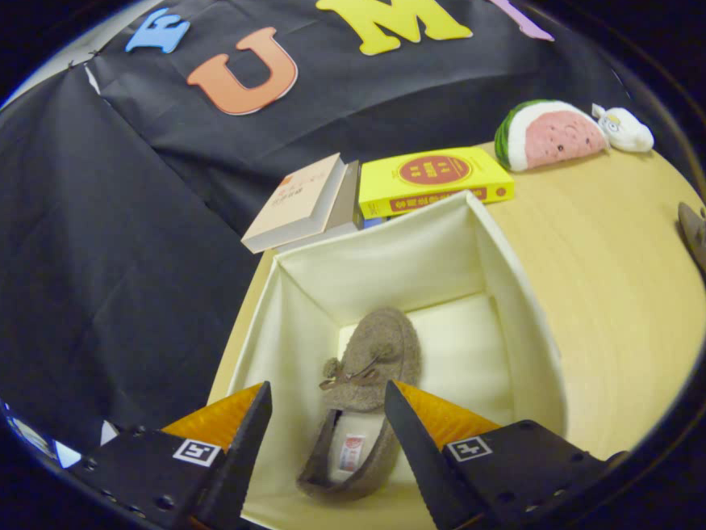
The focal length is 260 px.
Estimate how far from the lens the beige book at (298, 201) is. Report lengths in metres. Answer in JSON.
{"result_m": 0.469}
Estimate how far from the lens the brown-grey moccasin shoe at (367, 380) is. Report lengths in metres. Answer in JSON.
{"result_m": 0.222}
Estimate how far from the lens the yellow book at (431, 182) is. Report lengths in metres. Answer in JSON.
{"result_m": 0.408}
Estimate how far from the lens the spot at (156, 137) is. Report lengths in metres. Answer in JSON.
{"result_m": 0.607}
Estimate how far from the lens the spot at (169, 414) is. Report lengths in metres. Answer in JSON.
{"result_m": 0.603}
